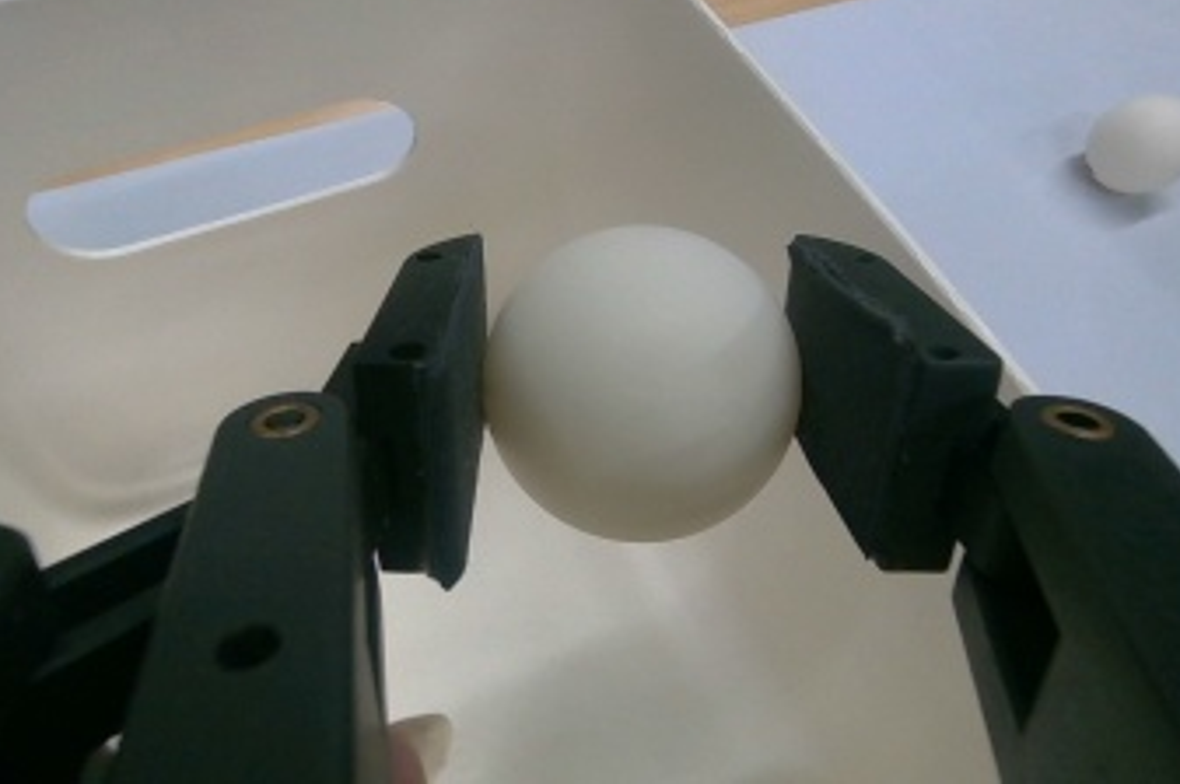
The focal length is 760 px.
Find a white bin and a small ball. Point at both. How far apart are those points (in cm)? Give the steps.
White bin: at (57, 400), depth ≈ 19.2 cm
Small ball: at (1146, 141), depth ≈ 30.1 cm
Gap across the image ≈ 37.2 cm
Depth gap = 30.1 − 19.2 = 10.9 cm
Straight-line distance = √(gap across the image² + depth gap²) = √(37.2² + 10.9²) = 38.8 cm
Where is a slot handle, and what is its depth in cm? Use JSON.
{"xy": [222, 176], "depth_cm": 28.9}
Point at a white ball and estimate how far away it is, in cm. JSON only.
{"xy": [642, 379], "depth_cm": 9.9}
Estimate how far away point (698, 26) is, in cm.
13.6
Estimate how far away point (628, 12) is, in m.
0.150
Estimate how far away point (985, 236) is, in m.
0.310
